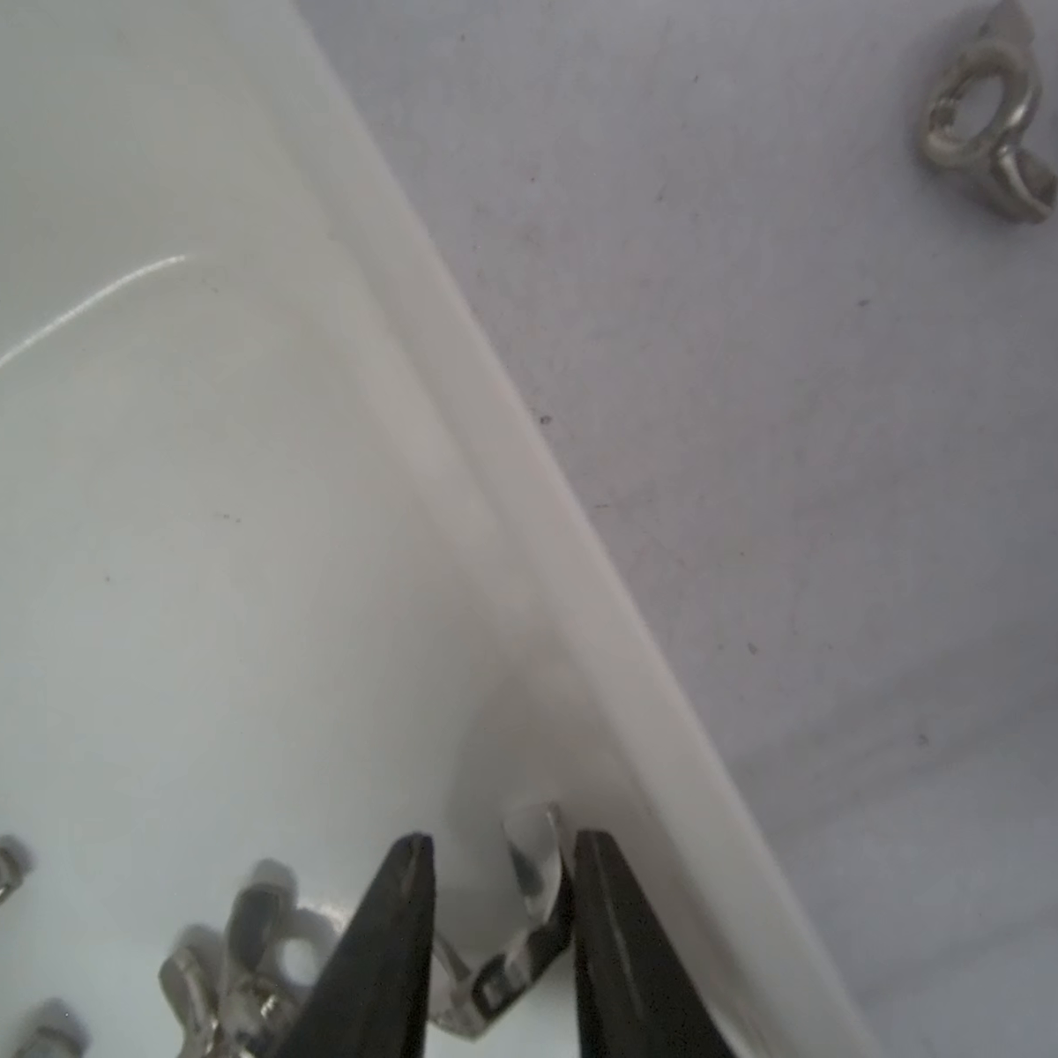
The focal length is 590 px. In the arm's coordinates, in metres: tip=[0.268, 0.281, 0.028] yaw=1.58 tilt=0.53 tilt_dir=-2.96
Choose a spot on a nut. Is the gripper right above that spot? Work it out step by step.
Nut: at (505, 980)
Where the gripper would land: (520, 831)
Gap right in the picture ~ -0.001 m
Gap up in the picture ~ -0.019 m
Picture right, in the arm's axes = (cos(yaw), sin(yaw)) = (cos(1.58), sin(1.58)) = (-0.009, 1.000)
Picture up, in the arm's axes = (-sin(yaw), cos(yaw)) = (-1.000, -0.009)
Move = gap right * picture right + gap up * picture up = -0.001 * (-0.009, 1.000) + (-0.019) * (-1.000, -0.009) = (0.019, -0.001) m
Goal = tip + move = (0.268, 0.281) + (0.019, -0.001) = (0.287, 0.280) m
Length of the move = sqrt(0.019**2 + (-0.001)**2) = 0.019 m
Lined up (within 0.02 m)? 0.019 < 0.02, so yes
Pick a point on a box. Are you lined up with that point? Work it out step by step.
Box: at (47, 594)
Where the gripper would land: (520, 831)
Gap right in the picture ~ -0.092 m
Gap up in the picture ~ 0.040 m
Picture right, in the arm's axes = (cos(yaw), sin(yaw)) = (cos(1.58), sin(1.58)) = (-0.009, 1.000)
Picture up, in the arm's axes = (-sin(yaw), cos(yaw)) = (-1.000, -0.009)
Move = gap right * picture right + gap up * picture up = -0.092 * (-0.009, 1.000) + 0.040 * (-1.000, -0.009) = (-0.039, -0.092) m
Goal = tip + move = (0.268, 0.281) + (-0.039, -0.092) = (0.229, 0.189) m
Length of the move = sqrt((-0.039)**2 + (-0.092)**2) = 0.100 m
Lined up (within 0.02 m)? 0.100 >= 0.02, so no
